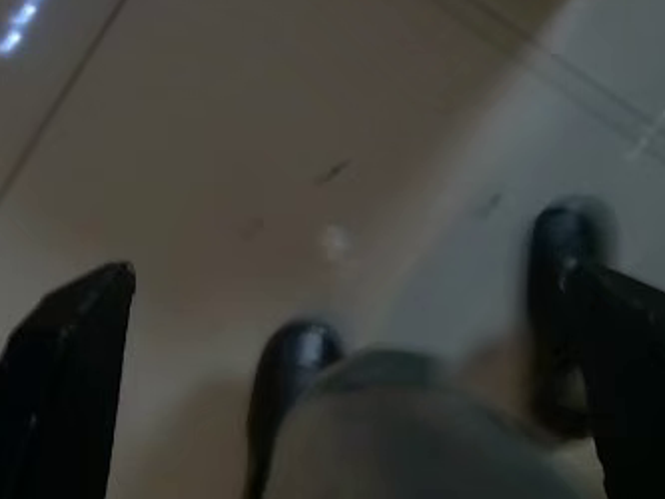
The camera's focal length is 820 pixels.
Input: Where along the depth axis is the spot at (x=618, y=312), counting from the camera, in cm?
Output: 9.9 centimetres
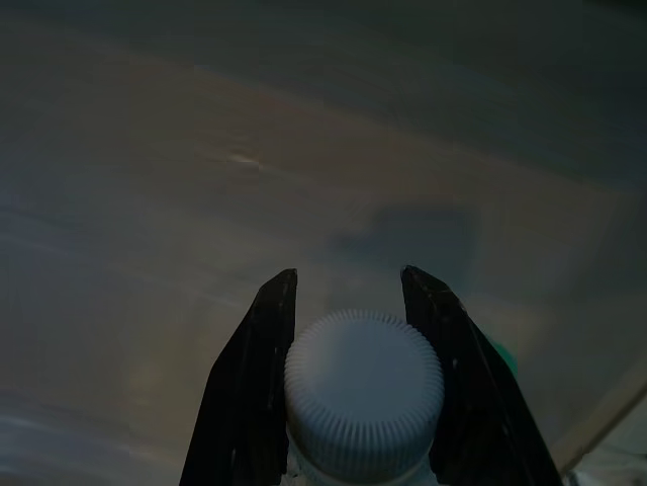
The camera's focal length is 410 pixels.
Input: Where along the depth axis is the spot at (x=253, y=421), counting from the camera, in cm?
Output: 6.6 centimetres
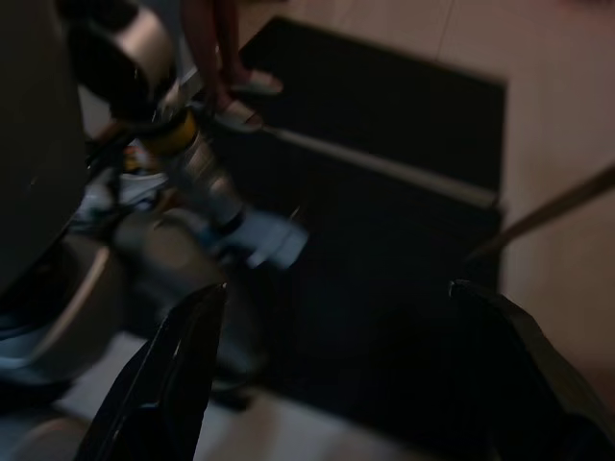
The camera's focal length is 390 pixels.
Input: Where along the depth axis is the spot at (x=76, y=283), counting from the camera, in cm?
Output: 27.1 centimetres
